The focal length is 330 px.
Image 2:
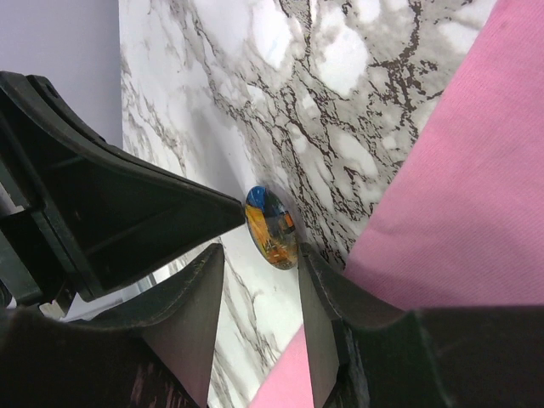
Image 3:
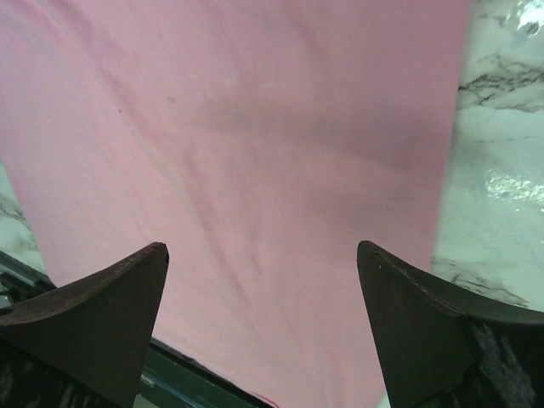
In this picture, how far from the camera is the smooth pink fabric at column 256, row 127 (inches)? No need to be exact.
8 inches
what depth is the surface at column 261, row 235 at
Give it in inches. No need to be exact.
10 inches
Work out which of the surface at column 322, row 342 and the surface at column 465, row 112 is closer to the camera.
The surface at column 465, row 112
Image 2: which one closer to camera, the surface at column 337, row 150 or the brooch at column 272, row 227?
The surface at column 337, row 150
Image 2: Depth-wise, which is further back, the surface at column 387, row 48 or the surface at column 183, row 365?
The surface at column 387, row 48
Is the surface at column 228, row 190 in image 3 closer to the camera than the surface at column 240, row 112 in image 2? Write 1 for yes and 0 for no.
0
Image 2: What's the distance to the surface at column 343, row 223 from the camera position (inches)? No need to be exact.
5 inches
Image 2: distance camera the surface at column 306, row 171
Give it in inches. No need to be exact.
6 inches
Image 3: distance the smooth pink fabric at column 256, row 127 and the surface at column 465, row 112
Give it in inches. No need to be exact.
5 inches
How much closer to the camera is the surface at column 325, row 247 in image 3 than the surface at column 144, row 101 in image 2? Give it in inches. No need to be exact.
3 inches
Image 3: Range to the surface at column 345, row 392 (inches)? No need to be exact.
11 inches
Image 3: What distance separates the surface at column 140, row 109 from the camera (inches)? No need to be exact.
10 inches
